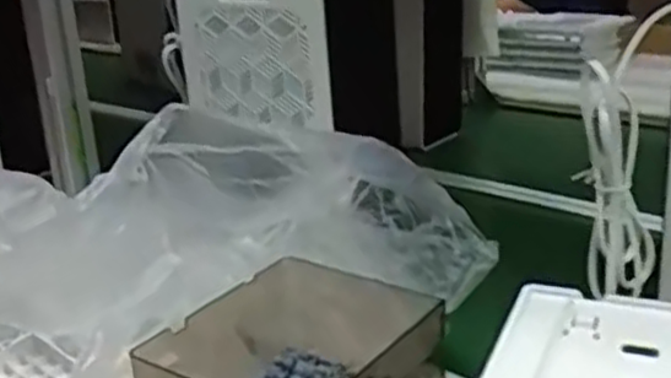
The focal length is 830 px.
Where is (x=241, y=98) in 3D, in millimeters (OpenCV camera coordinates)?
(-111, -106, 983)

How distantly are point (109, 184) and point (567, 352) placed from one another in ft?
1.036

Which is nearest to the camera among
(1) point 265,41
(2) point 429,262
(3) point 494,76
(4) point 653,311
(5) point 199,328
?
(4) point 653,311

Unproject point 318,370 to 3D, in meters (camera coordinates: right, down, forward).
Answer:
(-0.013, 0.134, 0.623)

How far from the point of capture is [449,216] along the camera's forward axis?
69.0 cm

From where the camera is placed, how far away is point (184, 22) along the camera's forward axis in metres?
0.963

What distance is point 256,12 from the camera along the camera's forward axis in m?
0.907

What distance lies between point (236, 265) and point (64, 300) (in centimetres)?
15.1

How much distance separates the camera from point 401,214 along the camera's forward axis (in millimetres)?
682

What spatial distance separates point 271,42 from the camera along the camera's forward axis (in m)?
0.937

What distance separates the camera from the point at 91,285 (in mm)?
672

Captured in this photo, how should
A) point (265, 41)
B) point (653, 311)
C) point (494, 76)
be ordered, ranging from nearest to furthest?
point (653, 311), point (265, 41), point (494, 76)

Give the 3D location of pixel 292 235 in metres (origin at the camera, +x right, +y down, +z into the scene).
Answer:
(-0.036, 0.039, 0.706)

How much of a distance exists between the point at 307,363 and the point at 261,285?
0.253ft

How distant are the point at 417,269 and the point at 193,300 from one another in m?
0.188

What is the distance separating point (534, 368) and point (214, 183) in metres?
0.297

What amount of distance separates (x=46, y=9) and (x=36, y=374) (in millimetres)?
491

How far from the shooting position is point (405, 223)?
2.257 feet

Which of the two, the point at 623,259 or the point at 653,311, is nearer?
the point at 653,311

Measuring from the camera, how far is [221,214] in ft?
2.259

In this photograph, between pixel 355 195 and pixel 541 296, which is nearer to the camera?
pixel 541 296

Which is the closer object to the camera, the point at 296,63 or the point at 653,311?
the point at 653,311

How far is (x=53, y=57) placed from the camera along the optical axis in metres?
1.023
